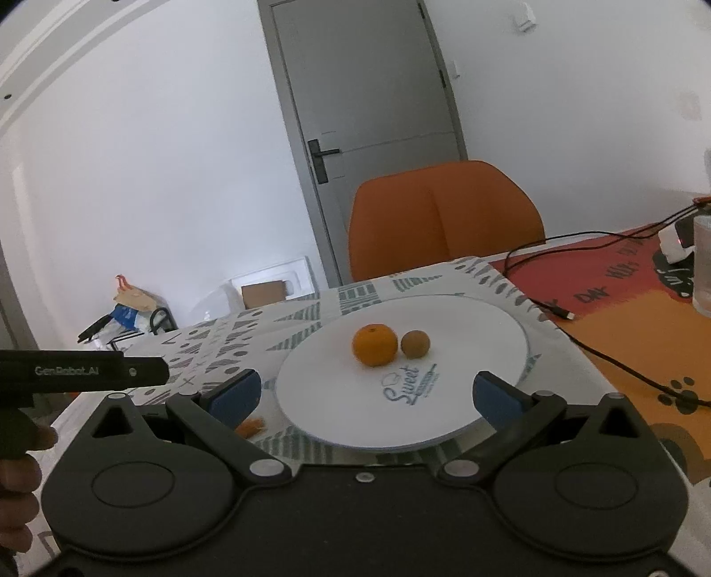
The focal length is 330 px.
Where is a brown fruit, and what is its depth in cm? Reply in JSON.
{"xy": [416, 343], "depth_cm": 30.5}
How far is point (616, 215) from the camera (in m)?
0.704
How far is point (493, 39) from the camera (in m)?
0.934
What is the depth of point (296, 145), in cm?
157.1
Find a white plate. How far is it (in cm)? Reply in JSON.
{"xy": [403, 405], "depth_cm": 25.5}
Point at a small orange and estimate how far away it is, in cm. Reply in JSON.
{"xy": [376, 341], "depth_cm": 30.5}
